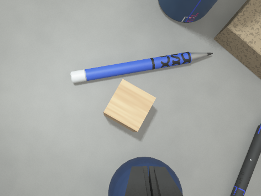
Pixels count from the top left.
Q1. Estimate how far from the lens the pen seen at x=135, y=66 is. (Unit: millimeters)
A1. 230 millimeters

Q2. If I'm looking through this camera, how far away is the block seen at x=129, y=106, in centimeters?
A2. 20 centimeters

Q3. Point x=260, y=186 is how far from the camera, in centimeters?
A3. 24 centimeters

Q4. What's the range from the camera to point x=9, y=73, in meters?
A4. 0.23 meters

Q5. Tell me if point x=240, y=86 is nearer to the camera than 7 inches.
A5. Nope

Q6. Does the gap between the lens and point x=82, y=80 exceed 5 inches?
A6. Yep

